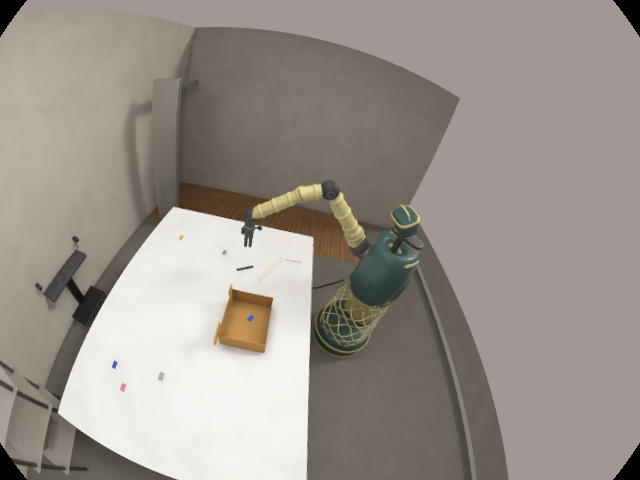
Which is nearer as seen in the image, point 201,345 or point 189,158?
point 201,345

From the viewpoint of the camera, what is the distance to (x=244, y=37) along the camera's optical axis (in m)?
2.060

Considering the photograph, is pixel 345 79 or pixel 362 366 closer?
pixel 362 366

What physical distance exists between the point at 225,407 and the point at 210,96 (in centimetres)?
353.7

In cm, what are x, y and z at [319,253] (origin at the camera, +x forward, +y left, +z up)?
(301.9, 0.7, -17.9)

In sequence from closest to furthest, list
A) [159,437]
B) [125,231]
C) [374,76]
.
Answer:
[159,437] < [125,231] < [374,76]

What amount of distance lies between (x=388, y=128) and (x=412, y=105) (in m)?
0.513

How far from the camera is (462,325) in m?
2.652

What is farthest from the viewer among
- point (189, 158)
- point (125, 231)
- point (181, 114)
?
point (189, 158)

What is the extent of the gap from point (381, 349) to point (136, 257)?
2.388 meters

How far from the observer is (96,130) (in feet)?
3.903

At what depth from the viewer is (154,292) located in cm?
117.8

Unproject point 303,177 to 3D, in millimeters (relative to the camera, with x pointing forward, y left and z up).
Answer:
(3449, 256, 970)

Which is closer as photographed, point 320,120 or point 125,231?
point 125,231

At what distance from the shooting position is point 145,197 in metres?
2.419

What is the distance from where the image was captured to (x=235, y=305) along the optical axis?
1.322 meters

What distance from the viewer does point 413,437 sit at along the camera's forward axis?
1.409 meters

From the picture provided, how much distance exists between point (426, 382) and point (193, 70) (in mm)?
4913

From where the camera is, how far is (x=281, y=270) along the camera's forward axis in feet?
5.456

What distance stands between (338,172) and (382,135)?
0.883 m

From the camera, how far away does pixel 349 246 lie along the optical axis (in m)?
1.557

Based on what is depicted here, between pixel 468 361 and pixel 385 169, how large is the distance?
3.013 metres

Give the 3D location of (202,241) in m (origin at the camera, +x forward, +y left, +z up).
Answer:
(1.641, 0.928, -0.012)
